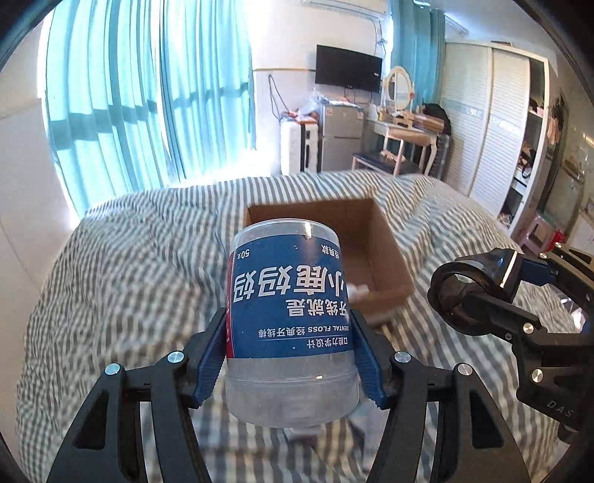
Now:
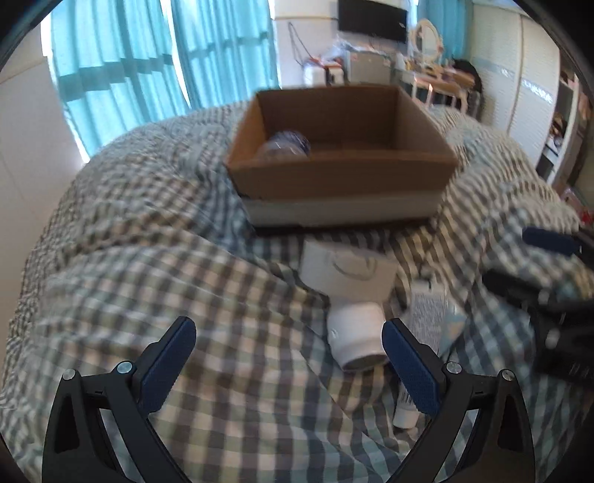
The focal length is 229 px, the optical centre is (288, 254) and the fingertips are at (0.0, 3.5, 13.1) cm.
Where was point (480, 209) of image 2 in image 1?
[432, 309]
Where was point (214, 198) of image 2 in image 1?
[216, 307]
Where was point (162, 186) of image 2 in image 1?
[173, 301]
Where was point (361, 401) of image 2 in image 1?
[338, 457]
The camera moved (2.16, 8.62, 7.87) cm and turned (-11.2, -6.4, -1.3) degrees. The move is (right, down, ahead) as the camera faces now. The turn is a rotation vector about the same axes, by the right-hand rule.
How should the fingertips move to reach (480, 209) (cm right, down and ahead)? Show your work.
In image 1: (432, 309)
Lens distortion: too large to triangulate
Depth ≈ 20.6 cm
Right of the camera ≈ 24.0 cm
Down from the camera ≈ -5.6 cm
Offset = (right, down, depth) − fingertips = (24.0, -5.6, 20.6) − (0.0, 3.5, 13.1) = (24.0, -9.1, 7.5) cm
Is that point where the fingertips would close? no
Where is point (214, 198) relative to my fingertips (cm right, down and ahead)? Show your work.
In image 1: (216, 307)
Lens distortion: too large to triangulate
Depth ≈ 29.1 cm
Right of the camera ≈ -10.1 cm
Down from the camera ≈ -7.5 cm
Offset = (right, down, depth) − fingertips = (-10.1, -7.5, 29.1) − (0.0, 3.5, 13.1) = (-10.1, -11.0, 16.0) cm
Is that point where the fingertips would close? no
